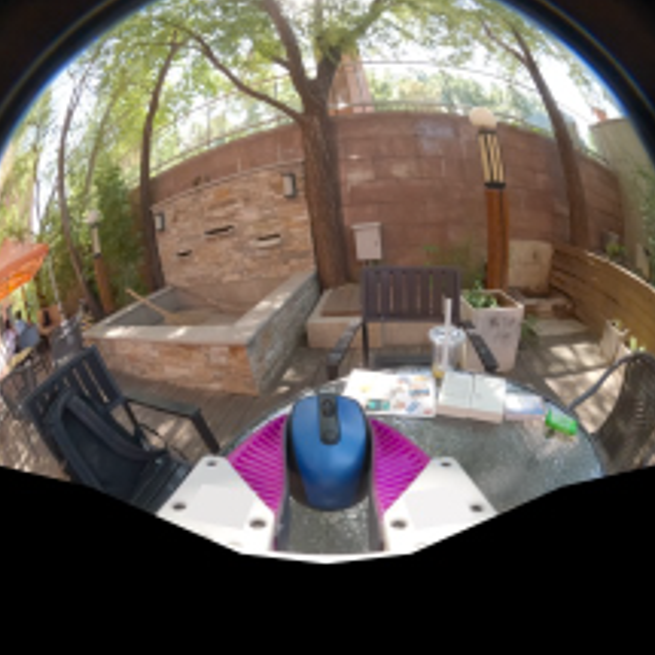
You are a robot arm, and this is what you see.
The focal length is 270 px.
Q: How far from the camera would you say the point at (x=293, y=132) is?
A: Approx. 2.73 metres.
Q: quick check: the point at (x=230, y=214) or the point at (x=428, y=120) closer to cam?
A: The point at (x=428, y=120).
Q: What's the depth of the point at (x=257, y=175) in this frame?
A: Approx. 2.87 metres.
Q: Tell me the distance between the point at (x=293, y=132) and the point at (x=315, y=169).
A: Approx. 0.80 metres.
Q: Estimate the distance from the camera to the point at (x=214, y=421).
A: Approx. 1.60 metres.
